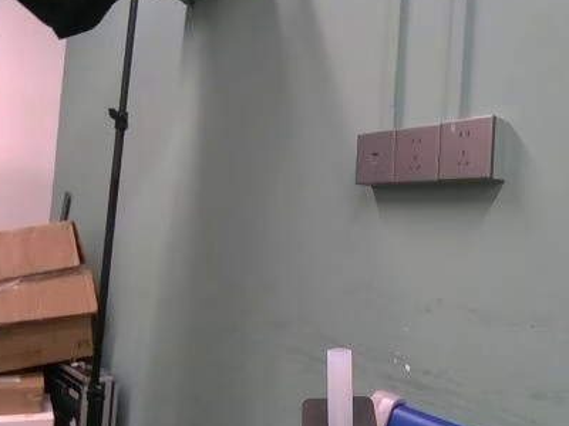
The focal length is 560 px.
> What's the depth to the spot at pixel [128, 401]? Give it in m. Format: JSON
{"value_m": 1.71}
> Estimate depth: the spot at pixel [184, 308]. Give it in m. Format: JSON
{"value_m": 1.47}
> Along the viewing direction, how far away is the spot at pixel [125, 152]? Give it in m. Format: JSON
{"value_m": 1.87}
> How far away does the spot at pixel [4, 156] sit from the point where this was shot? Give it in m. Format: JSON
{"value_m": 2.48}
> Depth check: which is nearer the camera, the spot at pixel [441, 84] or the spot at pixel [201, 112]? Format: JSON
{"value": "spot at pixel [441, 84]"}
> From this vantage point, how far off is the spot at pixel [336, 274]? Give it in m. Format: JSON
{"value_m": 1.02}
